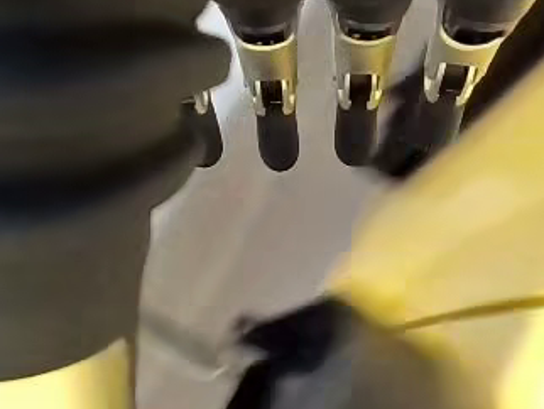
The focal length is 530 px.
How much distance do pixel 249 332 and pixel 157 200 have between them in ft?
0.499

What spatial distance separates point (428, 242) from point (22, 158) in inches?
7.22

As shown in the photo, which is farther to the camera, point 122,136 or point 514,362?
point 514,362

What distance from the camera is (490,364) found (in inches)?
6.40

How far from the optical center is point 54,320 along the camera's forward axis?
0.073m

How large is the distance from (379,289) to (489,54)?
0.118 m

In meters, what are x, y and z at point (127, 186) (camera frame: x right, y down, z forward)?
(-0.017, -0.002, 0.064)

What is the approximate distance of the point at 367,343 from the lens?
176mm

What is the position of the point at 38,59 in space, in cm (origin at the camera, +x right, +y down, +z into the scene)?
(-2.1, -1.3, 5.3)

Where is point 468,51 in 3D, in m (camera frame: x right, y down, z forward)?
(0.046, -0.036, 0.125)

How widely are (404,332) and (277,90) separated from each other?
0.092 meters

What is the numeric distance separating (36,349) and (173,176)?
0.102ft

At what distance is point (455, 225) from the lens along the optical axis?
21.2 cm

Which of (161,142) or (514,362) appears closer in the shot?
(161,142)

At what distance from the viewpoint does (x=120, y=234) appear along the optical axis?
0.224ft

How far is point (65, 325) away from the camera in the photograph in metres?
0.074

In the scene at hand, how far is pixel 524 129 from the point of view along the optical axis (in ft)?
0.682

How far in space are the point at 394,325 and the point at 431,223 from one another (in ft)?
0.169

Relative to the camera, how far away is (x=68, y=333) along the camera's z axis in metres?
0.076

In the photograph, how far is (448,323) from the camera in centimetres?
18.5

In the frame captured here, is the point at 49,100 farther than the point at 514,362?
No
